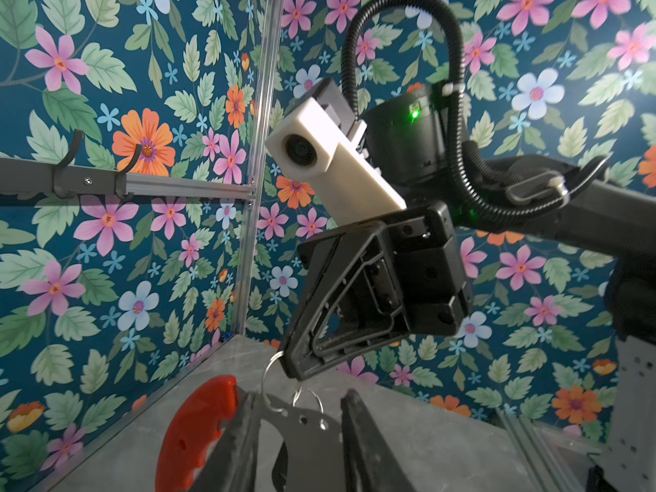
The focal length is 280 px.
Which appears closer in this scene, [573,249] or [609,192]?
[609,192]

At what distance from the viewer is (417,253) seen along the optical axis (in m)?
0.162

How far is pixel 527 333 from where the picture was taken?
2.271ft

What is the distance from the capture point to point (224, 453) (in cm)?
6.3

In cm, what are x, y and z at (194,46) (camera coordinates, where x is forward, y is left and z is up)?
(48.8, 24.6, 34.4)

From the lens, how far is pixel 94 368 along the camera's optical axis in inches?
16.08

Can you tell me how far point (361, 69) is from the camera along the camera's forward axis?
68.9 cm

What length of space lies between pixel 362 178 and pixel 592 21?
73.7 centimetres

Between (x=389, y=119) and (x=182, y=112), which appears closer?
(x=389, y=119)

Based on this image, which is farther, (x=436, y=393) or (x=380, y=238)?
(x=436, y=393)

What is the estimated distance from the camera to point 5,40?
9.91 inches

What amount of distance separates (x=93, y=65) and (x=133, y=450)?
0.531 metres

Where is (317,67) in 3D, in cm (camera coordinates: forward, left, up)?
(71.3, 3.1, 43.0)

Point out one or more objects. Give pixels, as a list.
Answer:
- keyring [309,404]

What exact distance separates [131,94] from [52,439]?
490 millimetres

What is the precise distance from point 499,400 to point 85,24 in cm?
103.6

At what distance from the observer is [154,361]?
1.750 feet

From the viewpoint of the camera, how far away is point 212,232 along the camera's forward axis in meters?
0.652
